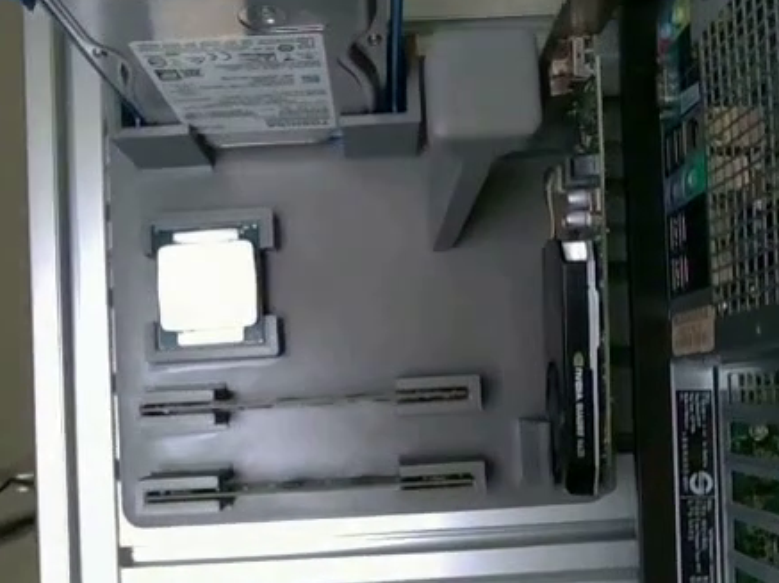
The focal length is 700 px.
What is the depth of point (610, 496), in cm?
31.8
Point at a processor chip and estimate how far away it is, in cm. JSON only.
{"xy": [209, 284], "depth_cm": 30.0}
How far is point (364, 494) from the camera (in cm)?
30.9
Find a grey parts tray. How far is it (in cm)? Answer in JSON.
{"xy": [339, 255], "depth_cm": 31.5}
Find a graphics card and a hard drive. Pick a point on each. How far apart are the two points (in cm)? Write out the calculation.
Graphics card: pixel (578, 364), depth ≈ 24.0 cm
Hard drive: pixel (257, 68), depth ≈ 24.0 cm
Gap in the image plane ≈ 15.0 cm
Depth gap = 24.0 - 24.0 = 0.0 cm
Total distance = √(gap in the image plane² + depth gap²) = √(15.0² + 0.0²) = 15.0 cm
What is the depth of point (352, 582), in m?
0.320
